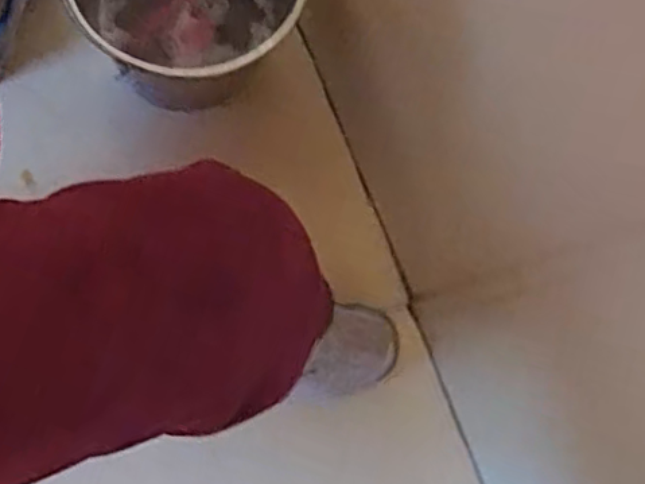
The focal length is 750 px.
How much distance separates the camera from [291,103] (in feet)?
2.930

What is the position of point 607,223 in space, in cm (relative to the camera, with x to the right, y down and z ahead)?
(27.1, -2.4, 79.6)

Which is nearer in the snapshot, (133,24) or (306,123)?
(133,24)

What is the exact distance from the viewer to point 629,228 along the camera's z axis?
0.795 metres

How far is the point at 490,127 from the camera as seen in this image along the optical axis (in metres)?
0.799

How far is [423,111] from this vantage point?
32.44 inches

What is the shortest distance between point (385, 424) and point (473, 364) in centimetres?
15.6

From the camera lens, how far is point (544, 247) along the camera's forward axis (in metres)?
0.841

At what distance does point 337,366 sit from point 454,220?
0.218 metres

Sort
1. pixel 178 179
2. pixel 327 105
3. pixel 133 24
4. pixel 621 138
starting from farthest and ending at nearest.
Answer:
pixel 327 105, pixel 133 24, pixel 621 138, pixel 178 179

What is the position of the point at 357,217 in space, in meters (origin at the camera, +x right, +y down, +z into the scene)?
(0.038, -0.031, 0.900)

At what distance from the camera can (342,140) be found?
89.1 centimetres

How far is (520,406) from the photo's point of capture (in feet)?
2.957

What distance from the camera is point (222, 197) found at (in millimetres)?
419

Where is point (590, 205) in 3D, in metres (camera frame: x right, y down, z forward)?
(0.255, -0.040, 0.793)

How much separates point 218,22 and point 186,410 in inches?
21.00

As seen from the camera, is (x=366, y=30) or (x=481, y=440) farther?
(x=481, y=440)

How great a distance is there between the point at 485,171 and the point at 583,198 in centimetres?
9.4

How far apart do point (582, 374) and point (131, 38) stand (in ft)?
1.977

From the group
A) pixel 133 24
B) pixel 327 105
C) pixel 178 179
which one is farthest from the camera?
pixel 327 105

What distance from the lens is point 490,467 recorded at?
3.002ft

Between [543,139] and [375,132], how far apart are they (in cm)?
18.0
